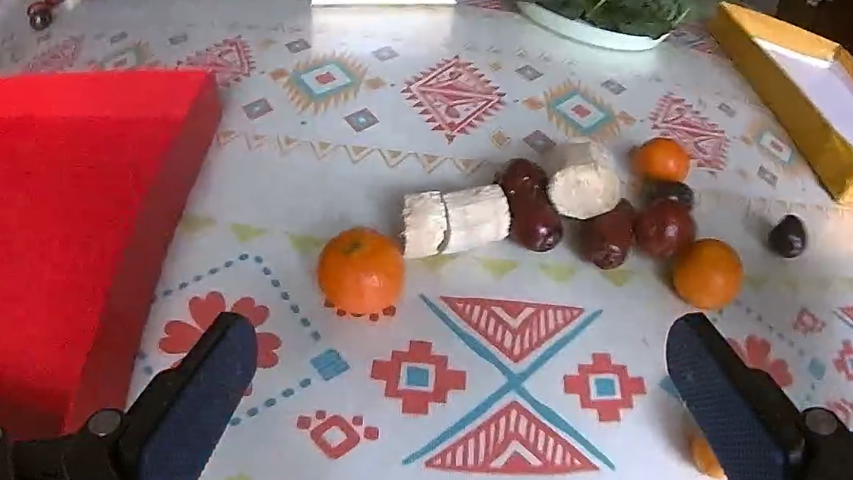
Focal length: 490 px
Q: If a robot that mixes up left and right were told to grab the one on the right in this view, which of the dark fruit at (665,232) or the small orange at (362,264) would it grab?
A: The small orange
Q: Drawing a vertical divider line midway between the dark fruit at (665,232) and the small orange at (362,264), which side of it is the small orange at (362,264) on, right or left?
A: Left
